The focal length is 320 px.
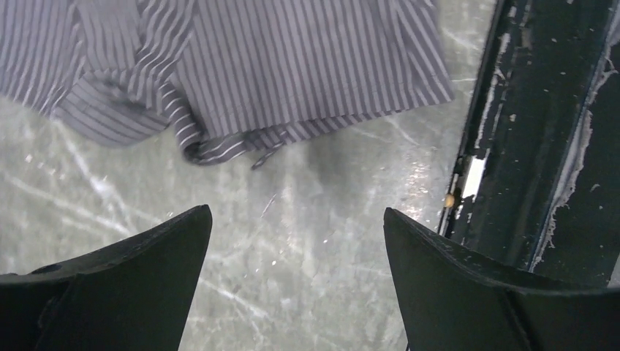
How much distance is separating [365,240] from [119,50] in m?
0.23

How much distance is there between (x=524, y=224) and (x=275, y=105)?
0.20 meters

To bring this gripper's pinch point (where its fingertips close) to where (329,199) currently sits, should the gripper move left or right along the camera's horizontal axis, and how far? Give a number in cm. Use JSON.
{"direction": "right", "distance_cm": 2.1}

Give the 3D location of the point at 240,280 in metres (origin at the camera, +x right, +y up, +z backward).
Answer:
(-0.055, -0.083, -0.253)

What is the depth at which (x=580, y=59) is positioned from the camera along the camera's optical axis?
20.5cm

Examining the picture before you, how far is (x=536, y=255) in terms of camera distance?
22.9 centimetres

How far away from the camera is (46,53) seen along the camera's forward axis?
230 millimetres

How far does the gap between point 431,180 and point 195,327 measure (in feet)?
0.74

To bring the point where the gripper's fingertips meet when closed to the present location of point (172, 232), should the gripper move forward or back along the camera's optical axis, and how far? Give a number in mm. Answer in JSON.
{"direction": "back", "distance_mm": 41}

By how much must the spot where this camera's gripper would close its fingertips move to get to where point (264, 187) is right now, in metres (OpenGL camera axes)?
(-0.028, 0.010, -0.088)

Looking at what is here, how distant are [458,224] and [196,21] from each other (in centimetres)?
23.8

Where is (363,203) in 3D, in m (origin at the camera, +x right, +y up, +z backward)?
(0.040, -0.019, -0.235)

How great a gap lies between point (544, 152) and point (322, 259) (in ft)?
0.58

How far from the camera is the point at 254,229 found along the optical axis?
245 mm

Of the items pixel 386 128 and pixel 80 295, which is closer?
pixel 80 295

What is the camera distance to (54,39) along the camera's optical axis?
0.23 meters

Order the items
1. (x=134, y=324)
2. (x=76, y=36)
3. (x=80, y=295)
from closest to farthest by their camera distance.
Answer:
(x=80, y=295) < (x=134, y=324) < (x=76, y=36)

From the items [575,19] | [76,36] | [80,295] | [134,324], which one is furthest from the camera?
[76,36]

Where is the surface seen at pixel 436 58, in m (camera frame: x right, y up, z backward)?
(0.086, 0.080, -0.212)

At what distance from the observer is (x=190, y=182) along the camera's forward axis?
241mm

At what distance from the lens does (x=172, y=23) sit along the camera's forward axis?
0.722 ft

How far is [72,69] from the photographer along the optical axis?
0.23m

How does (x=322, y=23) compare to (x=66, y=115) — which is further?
(x=66, y=115)

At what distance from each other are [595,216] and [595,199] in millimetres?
12

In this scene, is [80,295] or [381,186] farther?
[381,186]

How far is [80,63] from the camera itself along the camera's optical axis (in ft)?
0.75

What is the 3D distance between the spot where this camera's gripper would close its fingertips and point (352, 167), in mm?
93
